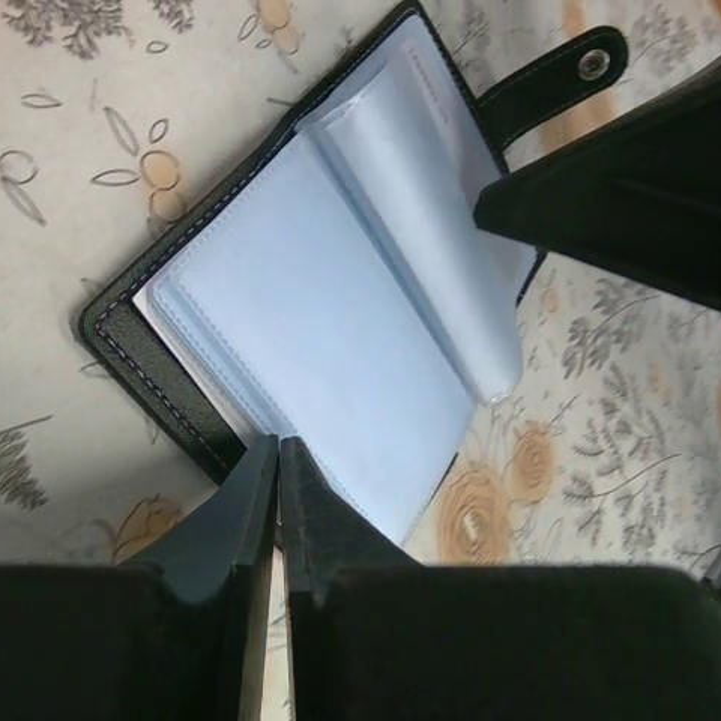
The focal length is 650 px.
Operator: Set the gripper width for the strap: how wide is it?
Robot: 1.8 cm.
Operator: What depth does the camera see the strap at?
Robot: 20.3 cm.
